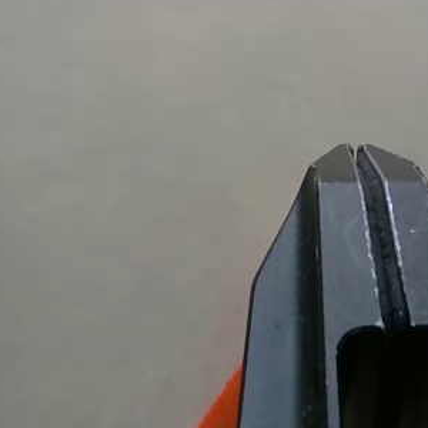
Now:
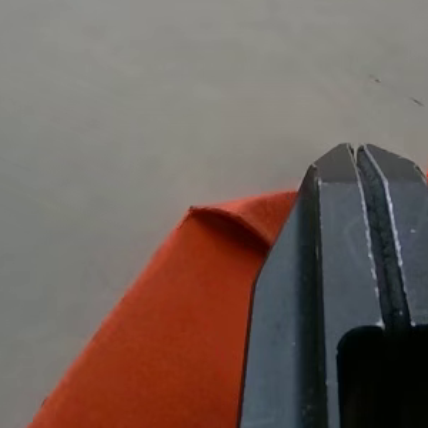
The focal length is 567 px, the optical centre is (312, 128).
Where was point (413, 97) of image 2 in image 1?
out of view
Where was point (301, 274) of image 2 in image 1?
on the gripper
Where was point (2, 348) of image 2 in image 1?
[161, 373]
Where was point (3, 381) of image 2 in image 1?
[164, 396]
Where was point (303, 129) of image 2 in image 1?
hidden
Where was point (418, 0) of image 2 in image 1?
out of view
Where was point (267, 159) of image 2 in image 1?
hidden
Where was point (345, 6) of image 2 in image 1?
[383, 126]
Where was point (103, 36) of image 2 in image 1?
[212, 144]
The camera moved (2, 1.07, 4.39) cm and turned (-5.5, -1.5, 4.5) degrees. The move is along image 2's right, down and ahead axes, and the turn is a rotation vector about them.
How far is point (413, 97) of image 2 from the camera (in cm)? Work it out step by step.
Match in image 1: out of view, so can't triangulate
Estimated depth ≈ 13.6 cm
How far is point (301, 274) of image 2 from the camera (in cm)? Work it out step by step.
Match in image 1: it moves with the camera, so can't triangulate
Estimated depth ≈ 6.5 cm
